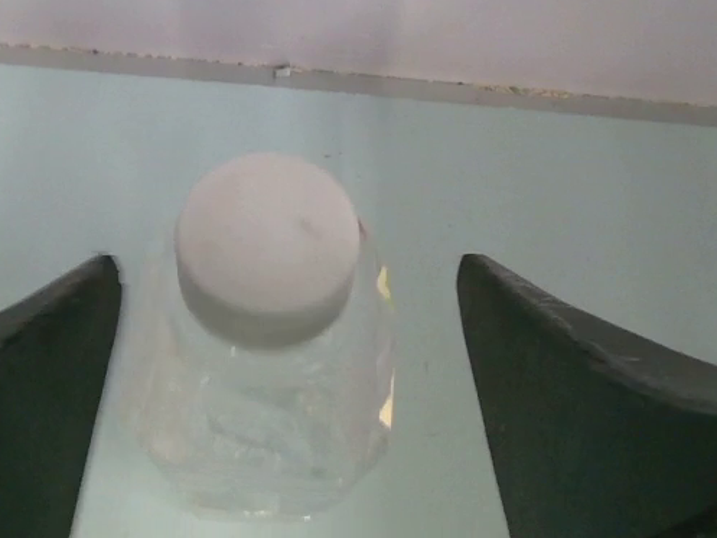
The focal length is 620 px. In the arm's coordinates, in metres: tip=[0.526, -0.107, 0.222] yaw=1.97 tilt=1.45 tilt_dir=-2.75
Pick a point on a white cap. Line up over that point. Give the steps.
White cap: at (269, 227)
Going straight down, the gripper lands at: (287, 269)
Offset right in the image ≈ -0.005 m
Offset up in the image ≈ -0.003 m
Image right, in the arm's axes = (cos(yaw), sin(yaw)) = (cos(1.97), sin(1.97)) = (-0.389, 0.921)
Image up, in the arm's axes = (-sin(yaw), cos(yaw)) = (-0.921, -0.389)
Move = offset right * image right + offset up * image up = -0.005 * (-0.389, 0.921) + (-0.003) * (-0.921, -0.389) = (0.005, -0.003) m
Target = tip + move = (0.526, -0.107) + (0.005, -0.003) = (0.531, -0.110) m
Length of the move = sqrt(0.005^2 + (-0.003)^2) = 0.006 m
Lined up before the move (within 0.02 m)? 0.006 < 0.02, so yes
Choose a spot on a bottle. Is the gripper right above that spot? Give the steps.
Bottle: at (260, 313)
Going straight down, the gripper lands at: (287, 269)
Offset right in the image ≈ -0.006 m
Offset up in the image ≈ -0.020 m
Image right, in the arm's axes = (cos(yaw), sin(yaw)) = (cos(1.97), sin(1.97)) = (-0.389, 0.921)
Image up, in the arm's axes = (-sin(yaw), cos(yaw)) = (-0.921, -0.389)
Move = offset right * image right + offset up * image up = -0.006 * (-0.389, 0.921) + (-0.020) * (-0.921, -0.389) = (0.021, 0.002) m
Target = tip + move = (0.526, -0.107) + (0.021, 0.002) = (0.547, -0.105) m
Length of the move = sqrt(0.021^2 + 0.002^2) = 0.021 m
Lined up (within 0.02 m)? 0.021 >= 0.02, so no
